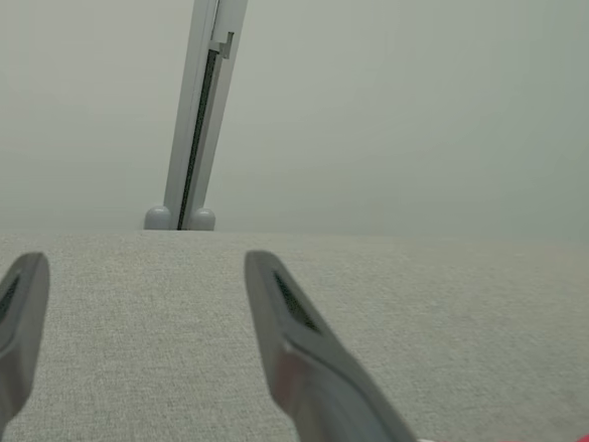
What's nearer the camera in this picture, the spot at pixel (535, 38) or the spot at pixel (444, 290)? Looking at the spot at pixel (535, 38) and the spot at pixel (444, 290), the camera sits closer to the spot at pixel (444, 290).
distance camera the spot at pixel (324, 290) In camera coordinates, the spot at pixel (324, 290) has a depth of 38.1 centimetres.
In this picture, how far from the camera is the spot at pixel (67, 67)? The camera is separated from the spot at pixel (67, 67) by 58.7 centimetres.
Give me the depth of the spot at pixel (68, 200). The distance from the camera to the spot at pixel (68, 200) is 66.9 centimetres.
